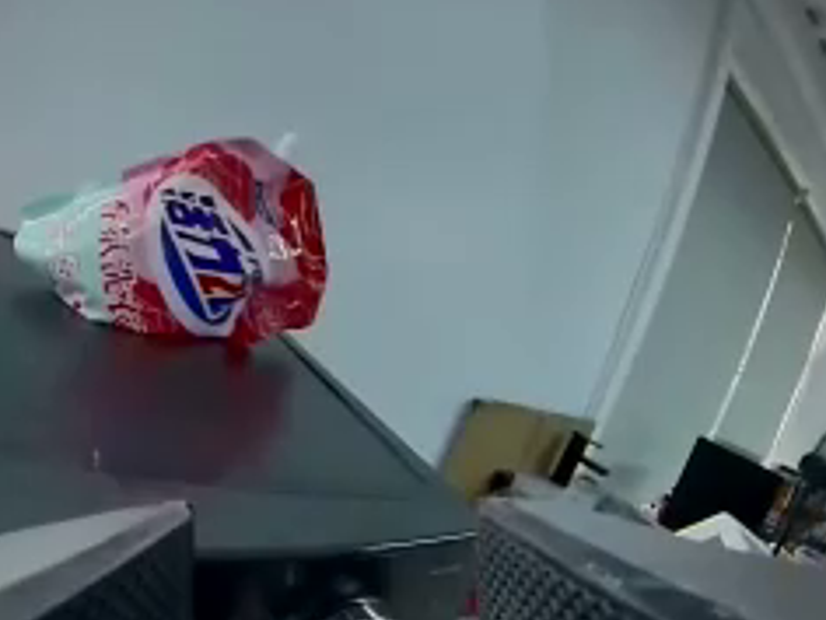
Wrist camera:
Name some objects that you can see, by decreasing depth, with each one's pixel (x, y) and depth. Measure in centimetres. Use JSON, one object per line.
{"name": "cardboard box", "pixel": [495, 439], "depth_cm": 142.2}
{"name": "red plastic snack bag", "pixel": [208, 239], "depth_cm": 44.5}

